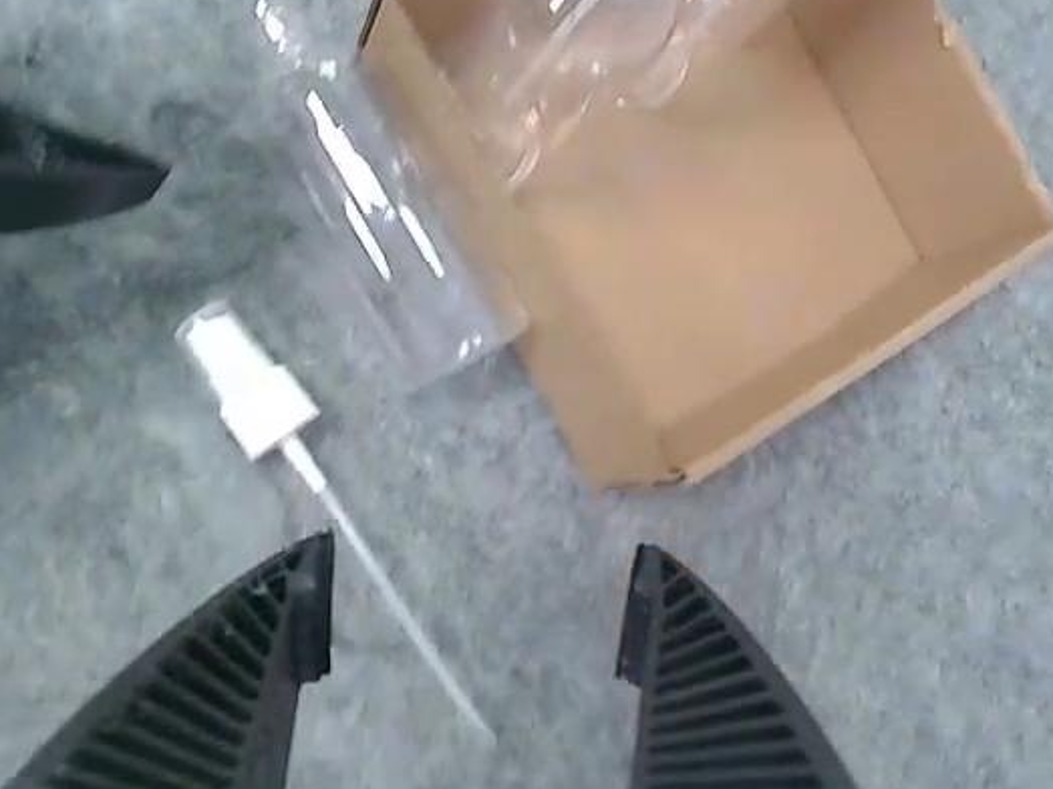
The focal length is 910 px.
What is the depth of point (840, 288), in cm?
32.2
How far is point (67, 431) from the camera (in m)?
0.251
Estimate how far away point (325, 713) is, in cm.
26.2
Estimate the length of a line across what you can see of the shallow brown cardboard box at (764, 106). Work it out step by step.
Physical span ≈ 16.8 cm
Edge pixels: (476, 262), (940, 11)
Span in the image = √((940 − 476)² + (262 − 11)²) = 528 px
